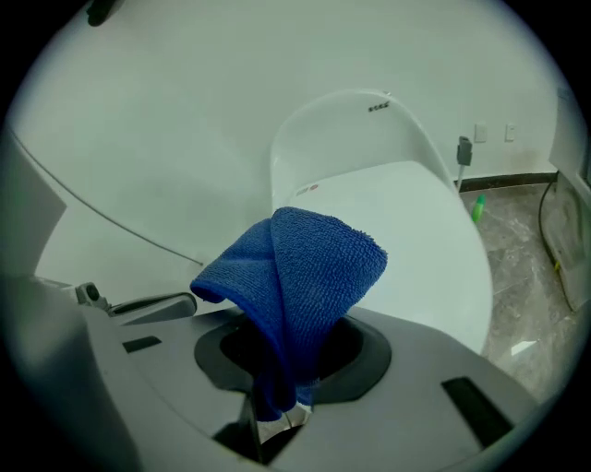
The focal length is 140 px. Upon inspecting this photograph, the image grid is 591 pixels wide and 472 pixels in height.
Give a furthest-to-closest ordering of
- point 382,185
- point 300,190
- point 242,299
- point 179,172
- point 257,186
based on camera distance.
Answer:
point 257,186 → point 179,172 → point 300,190 → point 382,185 → point 242,299

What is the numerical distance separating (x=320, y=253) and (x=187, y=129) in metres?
0.833

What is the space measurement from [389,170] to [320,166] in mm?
168

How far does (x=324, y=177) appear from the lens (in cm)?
35.3

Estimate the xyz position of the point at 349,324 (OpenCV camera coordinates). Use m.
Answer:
(0.030, 0.051, 0.067)

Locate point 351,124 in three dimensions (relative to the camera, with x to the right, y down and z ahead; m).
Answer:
(0.131, -0.256, 0.268)

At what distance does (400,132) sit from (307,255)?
1.193ft

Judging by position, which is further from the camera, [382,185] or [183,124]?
[183,124]

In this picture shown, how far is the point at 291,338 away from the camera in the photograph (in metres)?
0.071

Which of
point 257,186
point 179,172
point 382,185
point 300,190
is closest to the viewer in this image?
point 382,185

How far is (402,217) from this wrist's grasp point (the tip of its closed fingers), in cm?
22.2

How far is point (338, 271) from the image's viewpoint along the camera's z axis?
0.070m

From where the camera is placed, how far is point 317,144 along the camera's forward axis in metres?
0.316

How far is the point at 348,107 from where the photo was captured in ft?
0.804

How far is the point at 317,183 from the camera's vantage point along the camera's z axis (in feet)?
1.070

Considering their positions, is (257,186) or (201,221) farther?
(257,186)

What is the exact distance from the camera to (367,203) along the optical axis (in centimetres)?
24.0

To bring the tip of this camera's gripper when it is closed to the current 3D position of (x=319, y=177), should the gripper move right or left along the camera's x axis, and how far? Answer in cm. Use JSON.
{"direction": "right", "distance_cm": 6.9}

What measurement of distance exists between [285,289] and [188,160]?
0.729 meters

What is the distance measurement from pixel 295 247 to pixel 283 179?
0.329m

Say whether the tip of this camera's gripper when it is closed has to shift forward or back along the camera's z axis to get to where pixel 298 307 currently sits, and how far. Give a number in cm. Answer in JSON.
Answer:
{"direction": "back", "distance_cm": 3.5}

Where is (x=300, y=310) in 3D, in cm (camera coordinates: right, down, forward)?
(0.2, 4.2, 7.0)

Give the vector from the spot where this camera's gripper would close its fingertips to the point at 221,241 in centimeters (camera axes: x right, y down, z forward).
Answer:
(-34.4, -1.1, 50.0)

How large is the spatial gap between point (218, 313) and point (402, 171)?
0.354 meters

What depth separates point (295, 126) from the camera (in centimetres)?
30.1

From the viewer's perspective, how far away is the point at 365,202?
24.4cm

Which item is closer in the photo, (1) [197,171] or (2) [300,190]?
(2) [300,190]
